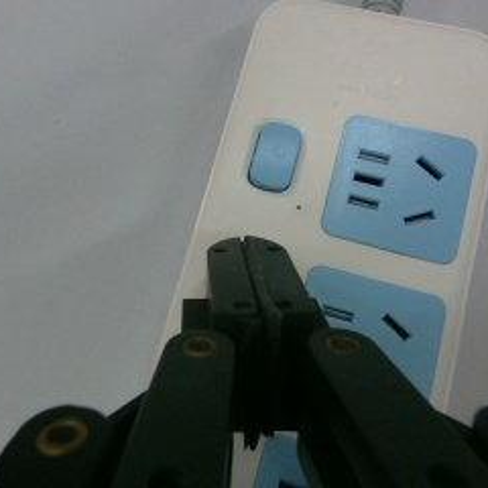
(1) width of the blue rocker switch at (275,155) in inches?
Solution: Just about 0.5 in.
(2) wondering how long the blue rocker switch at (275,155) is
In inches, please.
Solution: About 0.7 in, I think.
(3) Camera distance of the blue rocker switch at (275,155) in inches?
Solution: 4.6 in.
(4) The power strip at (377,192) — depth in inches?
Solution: That's 4.5 in.
